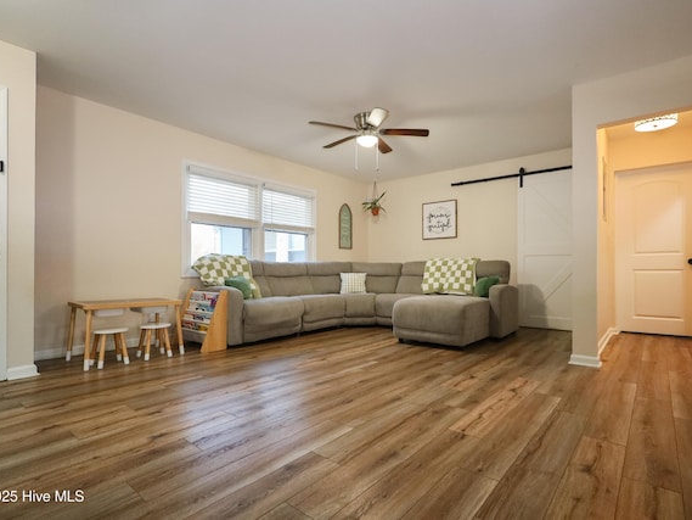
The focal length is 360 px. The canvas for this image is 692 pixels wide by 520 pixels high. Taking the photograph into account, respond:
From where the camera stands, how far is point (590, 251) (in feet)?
9.36

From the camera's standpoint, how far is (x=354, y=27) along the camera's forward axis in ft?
7.51

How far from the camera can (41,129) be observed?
3.24 m

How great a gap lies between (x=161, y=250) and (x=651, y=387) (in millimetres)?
4460

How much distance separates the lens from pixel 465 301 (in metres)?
3.56

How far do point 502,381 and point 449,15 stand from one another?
2.41m

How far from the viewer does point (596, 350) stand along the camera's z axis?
9.27 feet

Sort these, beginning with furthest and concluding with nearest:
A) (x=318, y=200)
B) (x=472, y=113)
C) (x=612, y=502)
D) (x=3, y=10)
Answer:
(x=318, y=200) → (x=472, y=113) → (x=3, y=10) → (x=612, y=502)

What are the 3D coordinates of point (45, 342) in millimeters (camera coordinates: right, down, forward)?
(-2594, 717, 3218)

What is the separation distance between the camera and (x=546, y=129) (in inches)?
154

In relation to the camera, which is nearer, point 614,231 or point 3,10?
point 3,10

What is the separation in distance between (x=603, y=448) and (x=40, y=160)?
4.49 metres

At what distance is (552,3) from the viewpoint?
6.56ft

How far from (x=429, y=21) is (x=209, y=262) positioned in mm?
3140

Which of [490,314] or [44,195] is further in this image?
[490,314]

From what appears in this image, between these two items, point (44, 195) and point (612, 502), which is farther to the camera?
point (44, 195)

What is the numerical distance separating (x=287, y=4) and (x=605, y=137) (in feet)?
11.4

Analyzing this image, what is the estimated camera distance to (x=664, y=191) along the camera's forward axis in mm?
4016

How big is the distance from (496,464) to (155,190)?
3.98 metres

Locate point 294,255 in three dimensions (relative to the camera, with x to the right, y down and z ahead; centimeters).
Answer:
(-79, -8, 566)

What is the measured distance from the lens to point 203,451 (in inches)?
60.8

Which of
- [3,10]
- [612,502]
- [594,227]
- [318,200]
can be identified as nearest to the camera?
[612,502]

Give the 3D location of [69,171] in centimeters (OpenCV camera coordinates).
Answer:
(-252, -81, 339)
